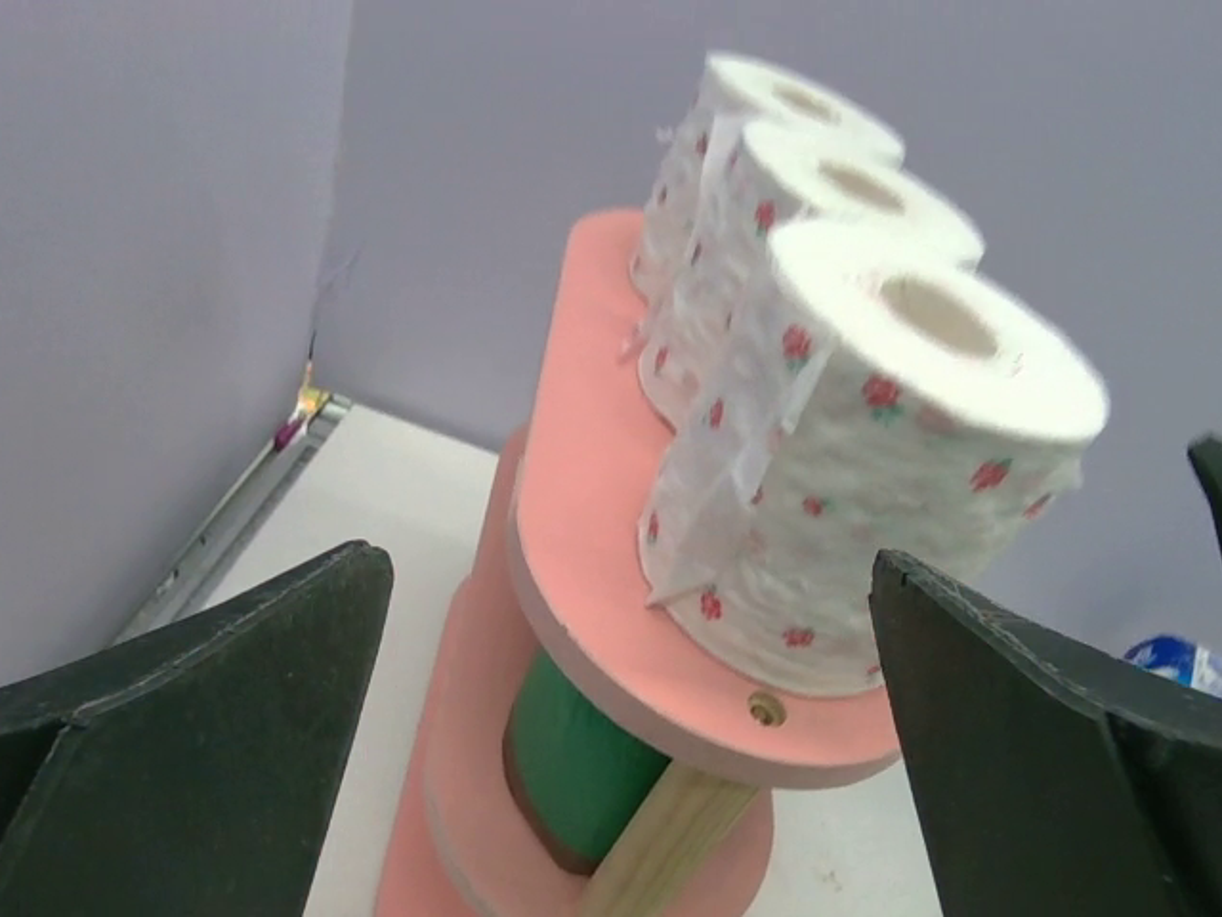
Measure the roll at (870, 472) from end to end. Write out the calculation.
Actual size ≈ 14.8 cm
Edges: (770, 684), (966, 271)
Size in the image = √((966 - 770)² + (684 - 271)²) = 457 px
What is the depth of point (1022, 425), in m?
0.20
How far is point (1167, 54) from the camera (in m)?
0.59
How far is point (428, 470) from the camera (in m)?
0.81
